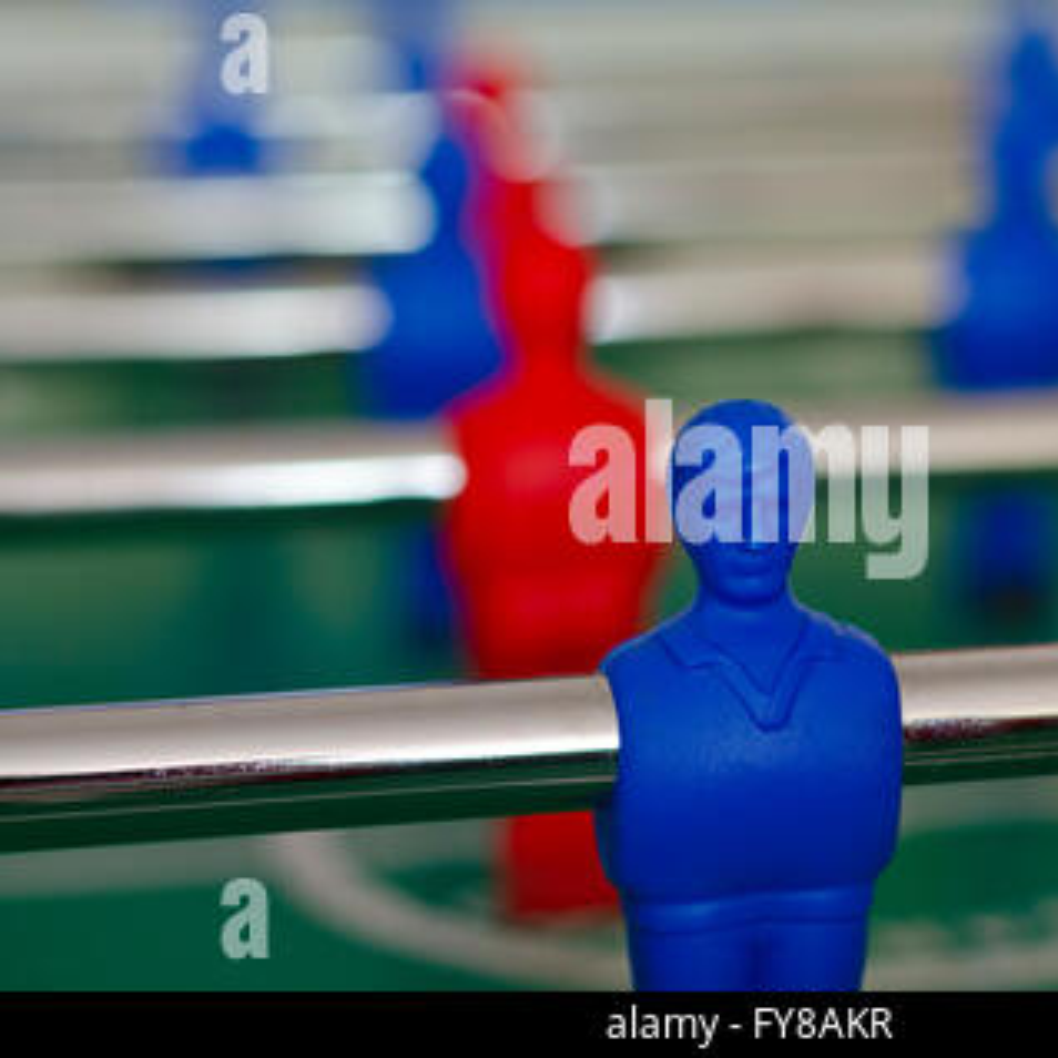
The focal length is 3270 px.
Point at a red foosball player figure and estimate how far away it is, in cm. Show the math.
Pixel: (533, 527)
Edge pixels: (527, 181), (553, 913)
Span in pixels = sqrt((553 - 527)**2 + (913 - 181)**2) = 732 px
Actual span ~ 9.7 cm
Depth = focal length * actual span / span in pixels = 3270 * 9.7 / 732 = 43.3 cm
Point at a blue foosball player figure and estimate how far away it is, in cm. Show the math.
Pixel: (750, 740)
Edge pixels: (750, 400), (750, 986)
Span in pixels = 986 - 400 = 586 px
Actual span ~ 6.2 cm
Depth = focal length * actual span / span in pixels = 3270 * 6.2 / 586 = 34.6 cm
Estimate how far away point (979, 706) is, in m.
0.358
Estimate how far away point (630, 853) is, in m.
0.347
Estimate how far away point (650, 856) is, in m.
0.347
